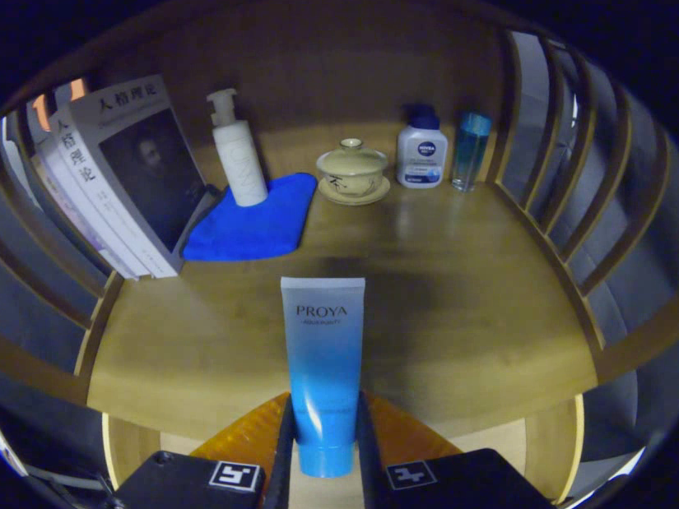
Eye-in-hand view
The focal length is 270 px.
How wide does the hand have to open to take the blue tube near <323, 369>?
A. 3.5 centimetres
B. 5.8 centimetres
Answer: A. 3.5 centimetres
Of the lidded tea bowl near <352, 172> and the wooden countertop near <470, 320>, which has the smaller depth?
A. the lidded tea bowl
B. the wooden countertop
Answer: B. the wooden countertop
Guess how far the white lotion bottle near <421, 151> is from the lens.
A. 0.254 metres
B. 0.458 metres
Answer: A. 0.254 metres
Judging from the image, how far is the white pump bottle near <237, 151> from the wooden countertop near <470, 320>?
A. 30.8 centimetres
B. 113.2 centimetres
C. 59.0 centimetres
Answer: A. 30.8 centimetres
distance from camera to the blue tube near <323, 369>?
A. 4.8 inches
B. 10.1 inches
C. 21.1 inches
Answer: A. 4.8 inches
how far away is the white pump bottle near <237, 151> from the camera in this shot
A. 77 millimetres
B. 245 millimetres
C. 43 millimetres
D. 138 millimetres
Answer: B. 245 millimetres
